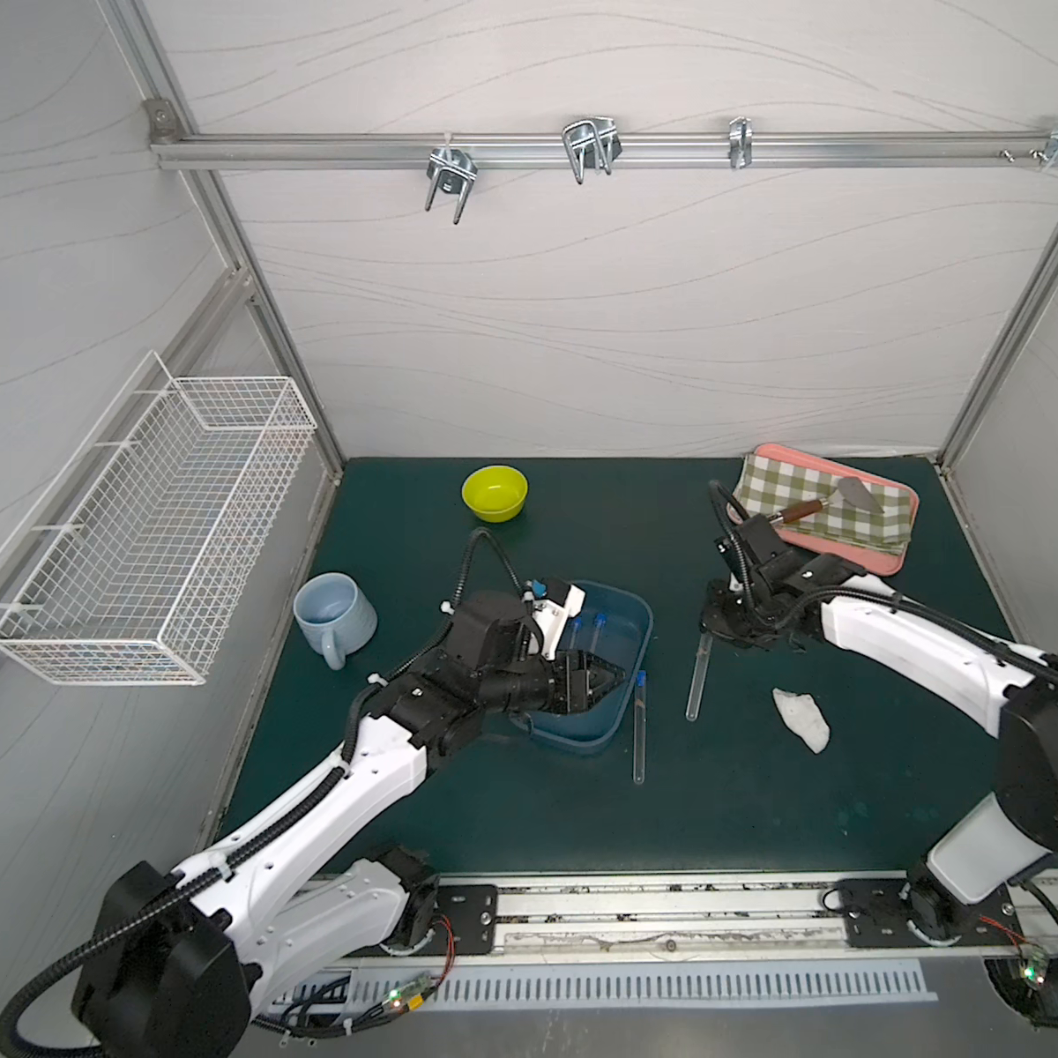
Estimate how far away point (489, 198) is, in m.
0.881
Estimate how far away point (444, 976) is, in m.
0.714
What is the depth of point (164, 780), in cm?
79.6
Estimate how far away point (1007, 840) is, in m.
0.543
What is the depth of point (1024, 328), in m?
1.027
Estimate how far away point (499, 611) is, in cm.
62.2
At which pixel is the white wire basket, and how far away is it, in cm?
(130, 568), 69.1 cm
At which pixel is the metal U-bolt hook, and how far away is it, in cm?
(451, 169), 81.6 cm
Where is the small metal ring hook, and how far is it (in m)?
(741, 145), 0.795 m
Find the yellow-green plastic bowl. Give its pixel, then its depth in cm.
(494, 493), 115.1 cm
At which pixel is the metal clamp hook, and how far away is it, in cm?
(598, 137), 77.0 cm
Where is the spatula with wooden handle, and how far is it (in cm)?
(853, 489), 118.6 cm
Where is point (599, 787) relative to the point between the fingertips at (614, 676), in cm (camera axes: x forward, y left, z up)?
9.4, 2.2, -17.1
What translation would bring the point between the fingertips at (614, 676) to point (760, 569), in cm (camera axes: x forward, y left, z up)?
-8.5, -15.4, 13.3
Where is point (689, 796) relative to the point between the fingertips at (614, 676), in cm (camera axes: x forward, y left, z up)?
8.8, -9.7, -18.0
